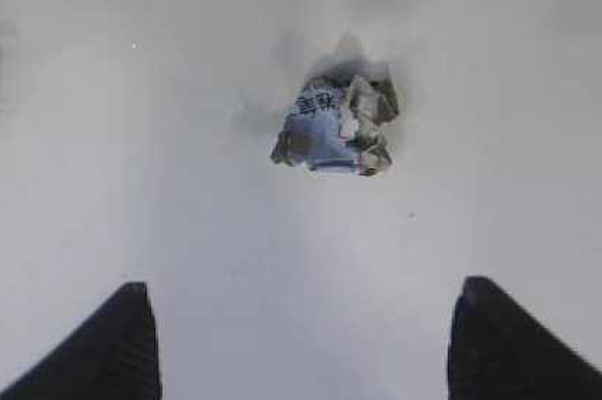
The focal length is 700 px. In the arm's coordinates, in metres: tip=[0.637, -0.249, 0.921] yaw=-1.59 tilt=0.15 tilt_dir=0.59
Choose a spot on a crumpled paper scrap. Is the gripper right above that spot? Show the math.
Crumpled paper scrap: at (336, 121)
Where the gripper would land: (322, 124)
Gap right in the image ≈ 0.004 m
Gap up in the image ≈ 0.001 m
Image right, in the arm's axes = (cos(yaw), sin(yaw)) = (cos(-1.59), sin(-1.59)) = (-0.019, -1.000)
Image up, in the arm's axes = (-sin(yaw), cos(yaw)) = (1.000, -0.019)
Move = gap right × image right + gap up × image up = 0.004 × (-0.019, -1.000) + 0.001 × (1.000, -0.019) = (0.001, -0.004) m
Goal = tip + move = (0.637, -0.249) + (0.001, -0.004) = (0.638, -0.253) m
Distance to move = √(0.001² + (-0.004)²) = 0.004 m
Lined up (within 0.02 m)? 0.004 < 0.02, so yes
